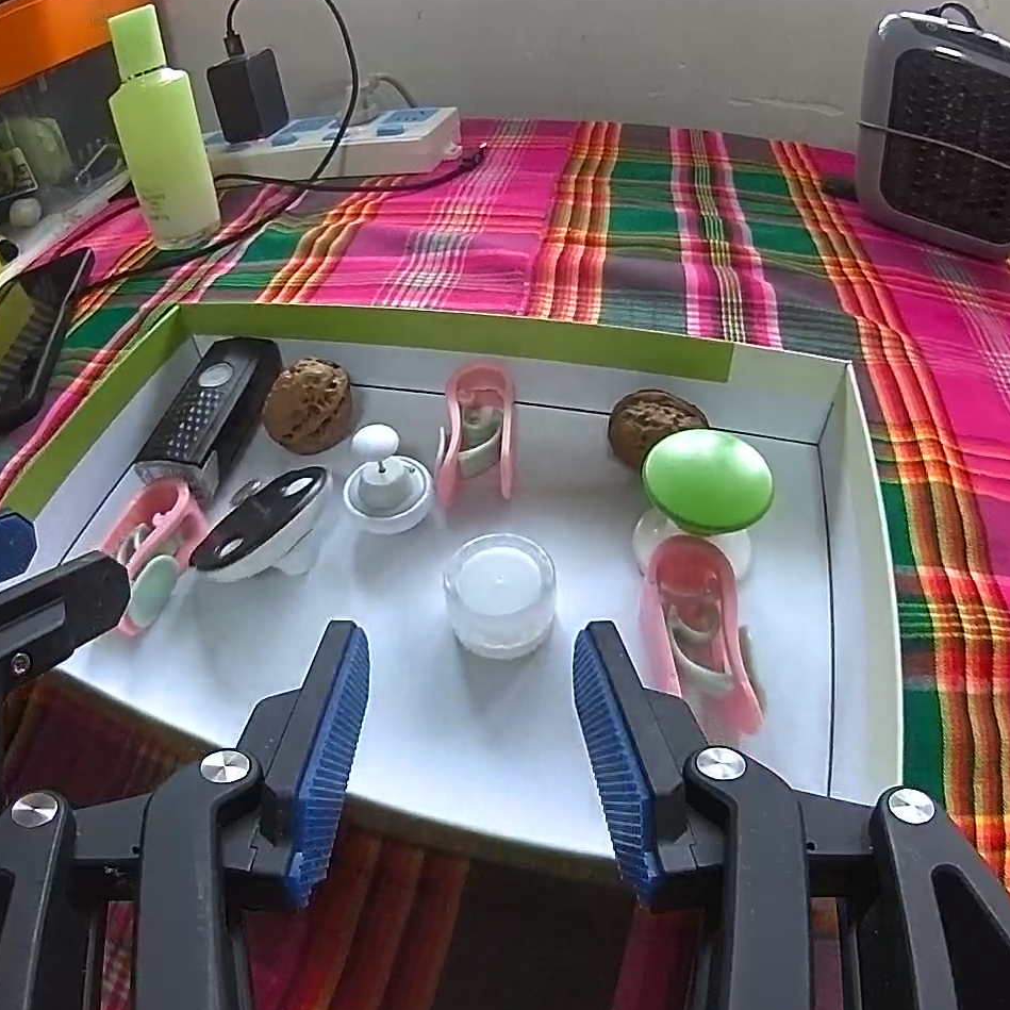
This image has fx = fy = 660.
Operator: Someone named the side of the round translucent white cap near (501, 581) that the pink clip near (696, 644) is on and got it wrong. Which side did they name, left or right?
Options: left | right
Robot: left
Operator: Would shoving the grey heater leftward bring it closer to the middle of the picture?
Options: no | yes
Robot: yes
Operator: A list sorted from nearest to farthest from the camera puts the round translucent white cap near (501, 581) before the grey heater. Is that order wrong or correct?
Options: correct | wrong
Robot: correct
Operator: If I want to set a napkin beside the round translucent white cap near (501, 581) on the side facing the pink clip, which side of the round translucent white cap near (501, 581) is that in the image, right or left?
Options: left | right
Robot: right
